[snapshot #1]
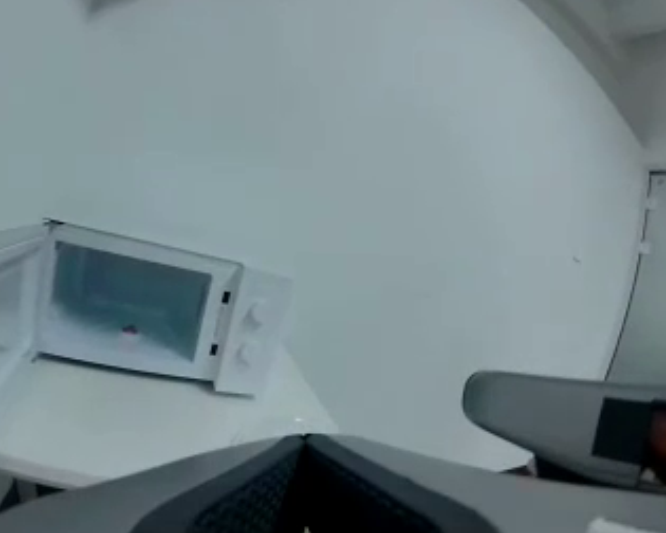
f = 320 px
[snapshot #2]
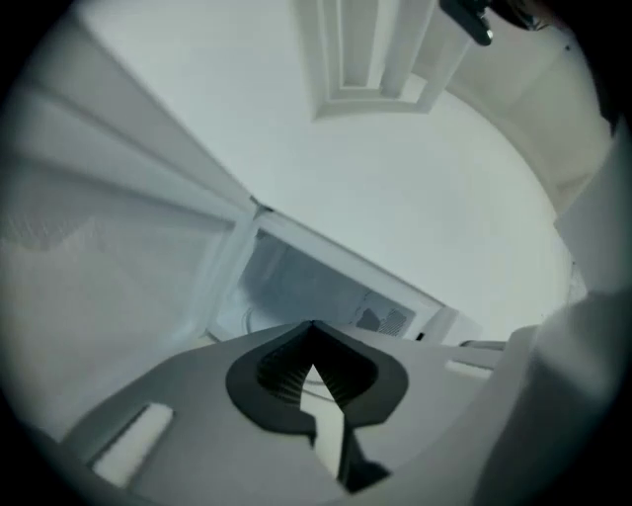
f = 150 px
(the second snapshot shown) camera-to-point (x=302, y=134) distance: 60.0 cm
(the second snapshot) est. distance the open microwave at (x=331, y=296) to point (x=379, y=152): 63.9 cm
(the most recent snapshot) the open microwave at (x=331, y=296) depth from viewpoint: 44.7 cm
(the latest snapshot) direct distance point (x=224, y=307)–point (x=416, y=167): 84.2 cm
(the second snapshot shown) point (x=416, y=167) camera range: 54.1 cm
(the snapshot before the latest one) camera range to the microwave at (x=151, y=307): 70.5 cm
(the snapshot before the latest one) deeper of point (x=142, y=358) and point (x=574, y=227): point (x=574, y=227)
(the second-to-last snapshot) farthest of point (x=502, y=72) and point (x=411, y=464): point (x=502, y=72)
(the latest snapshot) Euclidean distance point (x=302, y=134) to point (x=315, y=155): 14.8 cm
